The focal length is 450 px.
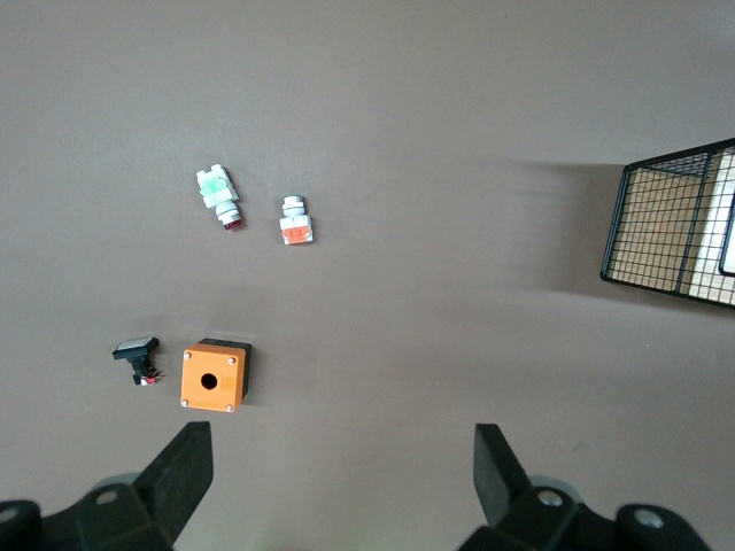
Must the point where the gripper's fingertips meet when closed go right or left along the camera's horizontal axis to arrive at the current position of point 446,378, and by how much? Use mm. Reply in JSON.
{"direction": "right", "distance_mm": 117}

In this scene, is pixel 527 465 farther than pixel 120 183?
Yes

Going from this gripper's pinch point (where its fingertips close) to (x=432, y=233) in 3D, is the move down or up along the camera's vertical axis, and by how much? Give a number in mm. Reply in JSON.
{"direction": "up", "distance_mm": 126}

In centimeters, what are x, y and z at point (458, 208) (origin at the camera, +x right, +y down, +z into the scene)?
(11.9, -9.8, 60.5)

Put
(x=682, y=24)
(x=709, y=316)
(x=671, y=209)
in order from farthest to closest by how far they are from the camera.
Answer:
1. (x=709, y=316)
2. (x=682, y=24)
3. (x=671, y=209)

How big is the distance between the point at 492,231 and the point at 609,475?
0.402 metres

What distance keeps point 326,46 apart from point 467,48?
185 millimetres

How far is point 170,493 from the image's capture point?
4.73 inches

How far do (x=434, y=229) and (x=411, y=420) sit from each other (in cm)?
27.6

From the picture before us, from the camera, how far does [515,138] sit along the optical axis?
0.592 meters

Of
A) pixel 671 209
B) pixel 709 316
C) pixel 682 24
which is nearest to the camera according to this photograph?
pixel 671 209

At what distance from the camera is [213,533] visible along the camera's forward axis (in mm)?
668

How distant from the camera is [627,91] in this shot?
22.96 inches

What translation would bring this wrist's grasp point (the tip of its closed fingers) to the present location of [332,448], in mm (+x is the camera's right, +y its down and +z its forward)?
(-46, 183, 485)

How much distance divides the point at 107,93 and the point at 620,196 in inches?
27.67

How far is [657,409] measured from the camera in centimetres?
63.5

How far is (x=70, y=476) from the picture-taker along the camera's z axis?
658mm

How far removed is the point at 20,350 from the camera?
0.635 m

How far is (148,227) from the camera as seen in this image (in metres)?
0.612

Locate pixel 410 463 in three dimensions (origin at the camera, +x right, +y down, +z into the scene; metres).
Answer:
(0.058, 0.268, 0.650)

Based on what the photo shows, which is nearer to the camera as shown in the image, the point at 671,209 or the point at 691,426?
the point at 671,209

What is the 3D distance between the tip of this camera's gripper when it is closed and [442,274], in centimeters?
47.0

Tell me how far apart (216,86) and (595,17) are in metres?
0.504

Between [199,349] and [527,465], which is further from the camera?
[527,465]

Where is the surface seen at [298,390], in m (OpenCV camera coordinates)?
(-0.105, 0.159, 0.639)

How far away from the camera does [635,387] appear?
2.072 ft

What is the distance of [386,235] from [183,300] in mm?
299
